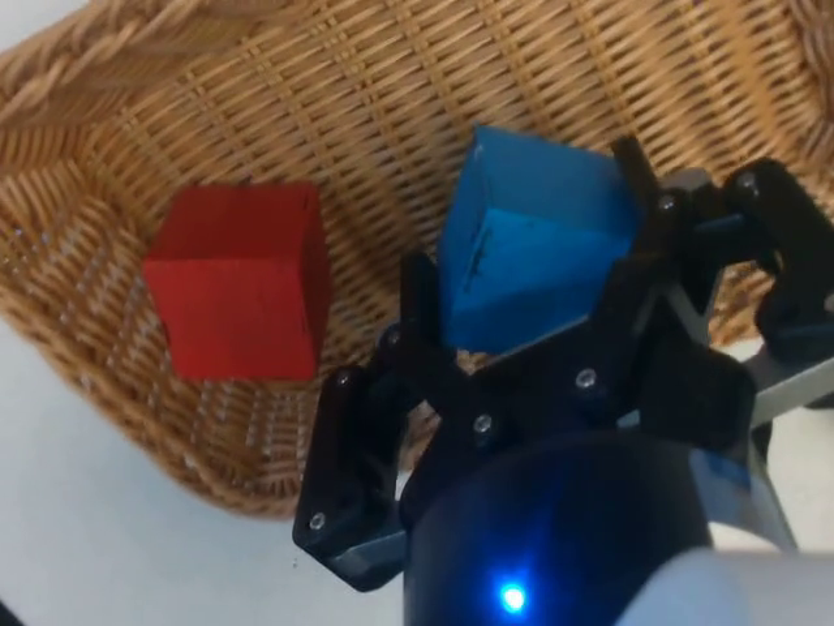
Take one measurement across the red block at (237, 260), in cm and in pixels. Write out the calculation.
True size ≈ 6.8 cm
Edges: (237, 187), (237, 378)
Size in pixels = 378 − 187 = 191 px
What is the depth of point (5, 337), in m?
0.35
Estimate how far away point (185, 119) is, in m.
0.28
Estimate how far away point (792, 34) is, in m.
0.26
